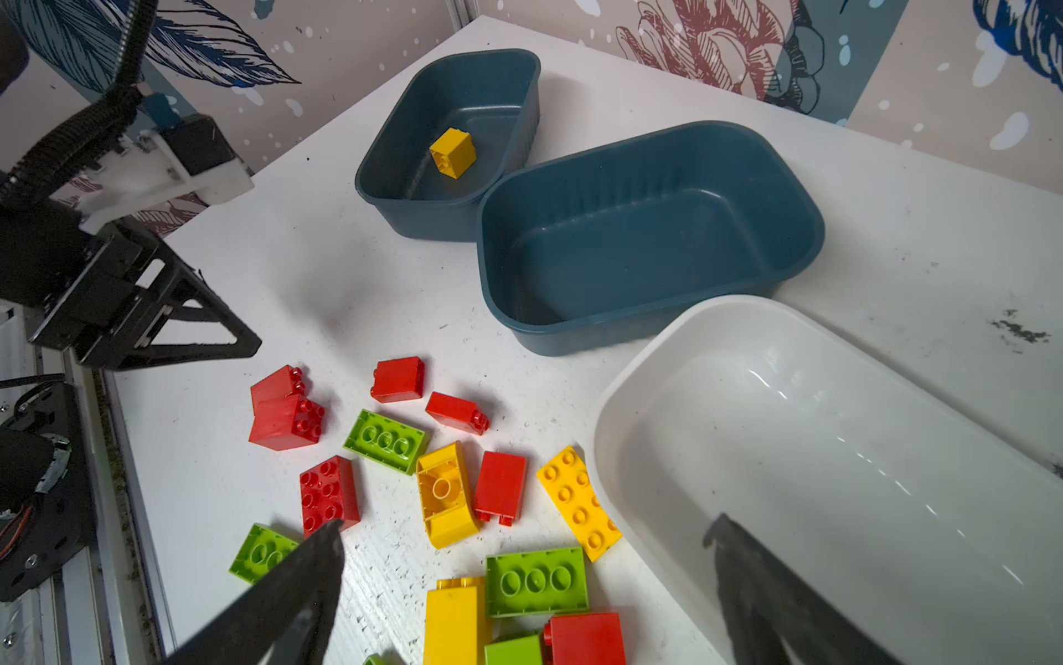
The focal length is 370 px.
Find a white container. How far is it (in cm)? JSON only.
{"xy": [754, 421], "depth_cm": 26.1}
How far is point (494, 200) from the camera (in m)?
0.335
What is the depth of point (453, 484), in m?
0.266
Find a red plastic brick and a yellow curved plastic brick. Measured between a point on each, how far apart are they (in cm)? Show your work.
Red plastic brick: at (326, 483), depth ≈ 28.0 cm
Yellow curved plastic brick: at (455, 615), depth ≈ 21.6 cm
Difference in the image plane ≈ 11.9 cm
Depth difference = 28.0 - 21.6 = 6.4 cm
Straight-line distance = sqrt(difference in the image plane^2 + depth difference^2) = sqrt(11.9^2 + 6.4^2) = 13.5 cm
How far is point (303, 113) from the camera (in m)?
0.613
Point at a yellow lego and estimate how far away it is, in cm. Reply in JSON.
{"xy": [562, 476], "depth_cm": 26.3}
